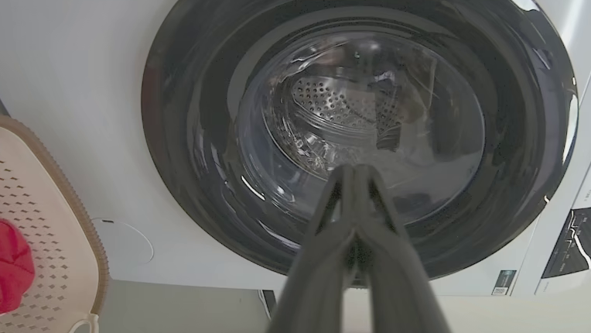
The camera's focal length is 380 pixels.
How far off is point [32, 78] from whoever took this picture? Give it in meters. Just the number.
0.543
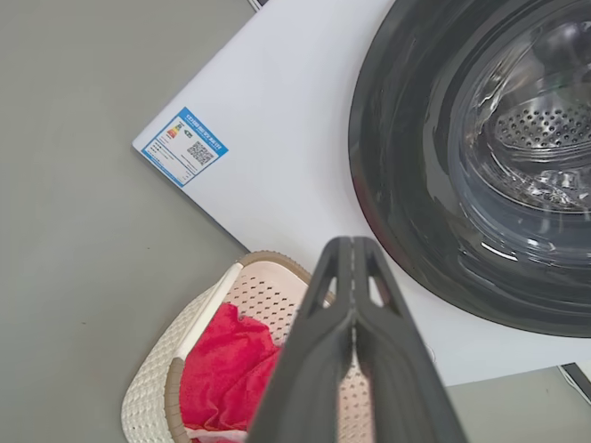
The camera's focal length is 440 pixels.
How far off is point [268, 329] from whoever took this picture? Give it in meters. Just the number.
0.627
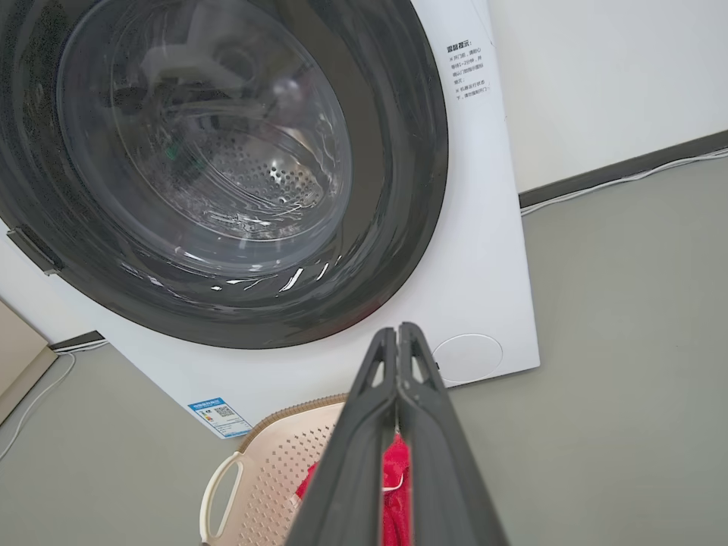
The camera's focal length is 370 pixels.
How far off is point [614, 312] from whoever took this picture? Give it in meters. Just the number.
0.653
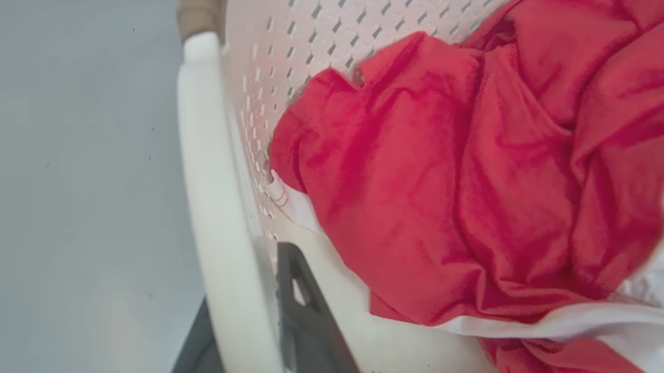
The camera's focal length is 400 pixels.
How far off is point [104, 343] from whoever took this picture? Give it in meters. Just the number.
0.196
